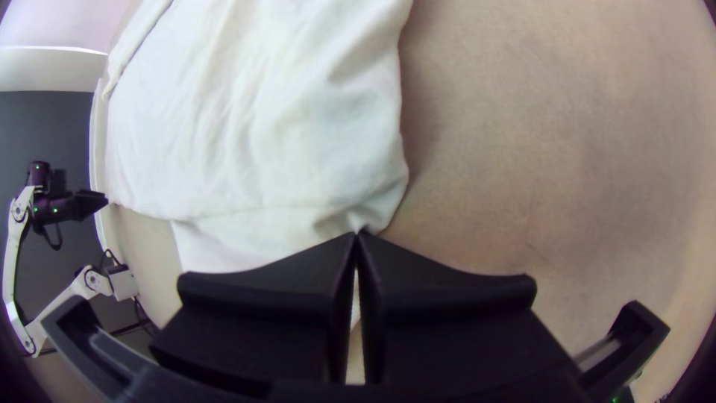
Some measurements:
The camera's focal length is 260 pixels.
distant one of point x=488, y=49, point x=158, y=302	point x=158, y=302
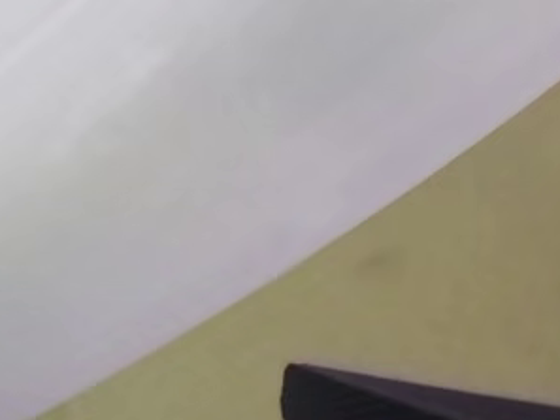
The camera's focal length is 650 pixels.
distant one of point x=249, y=115, point x=517, y=198	point x=249, y=115
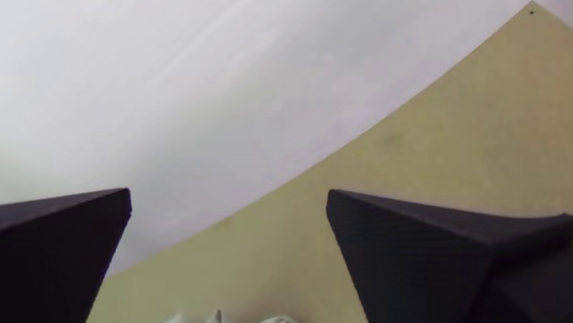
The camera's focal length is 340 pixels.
distant one of point x=15, y=262, point x=204, y=65	point x=204, y=65
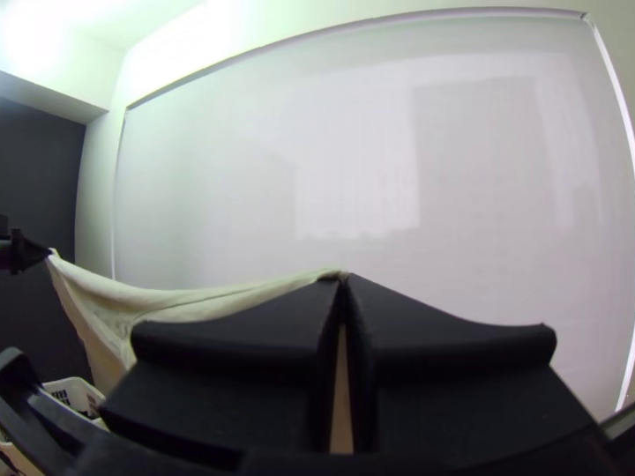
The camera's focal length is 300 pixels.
distant one of point x=564, y=197, point x=98, y=105	point x=98, y=105
